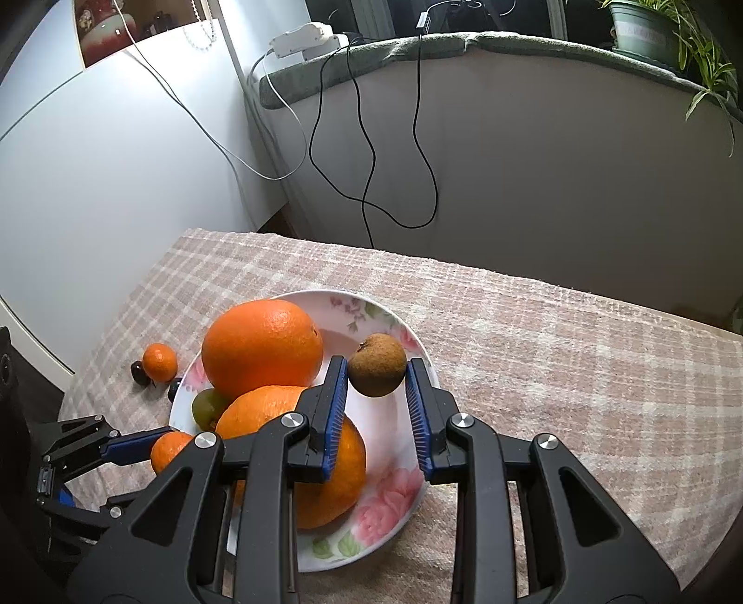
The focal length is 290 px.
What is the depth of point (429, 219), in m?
0.537
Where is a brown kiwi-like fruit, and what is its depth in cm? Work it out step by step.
Location: (377, 364)
Edges: (358, 392), (397, 341)
Apparent size = sqrt((397 - 358)**2 + (392 - 341)**2) = 64 px
Actual size ~ 2.7 cm
Depth = focal length * actual size / apparent size = 290 * 2.7 / 64 = 12.2 cm
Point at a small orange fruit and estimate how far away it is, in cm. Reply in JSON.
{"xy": [158, 359], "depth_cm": 20.0}
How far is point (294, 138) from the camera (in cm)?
51.5
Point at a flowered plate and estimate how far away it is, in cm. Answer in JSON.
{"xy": [347, 317], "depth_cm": 18.7}
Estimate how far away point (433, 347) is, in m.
0.188
